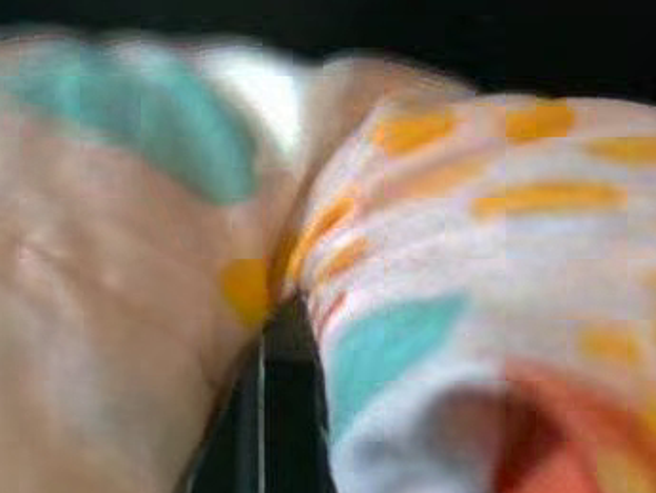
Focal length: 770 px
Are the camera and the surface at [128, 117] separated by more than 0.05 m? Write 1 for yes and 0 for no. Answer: 1
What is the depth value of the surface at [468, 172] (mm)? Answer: It's 102 mm away.
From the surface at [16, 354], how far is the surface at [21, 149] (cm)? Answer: Just about 3.7 cm.
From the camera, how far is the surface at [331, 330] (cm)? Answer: Roughly 7.7 cm.
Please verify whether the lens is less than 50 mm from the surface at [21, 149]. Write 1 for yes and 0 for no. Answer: 0
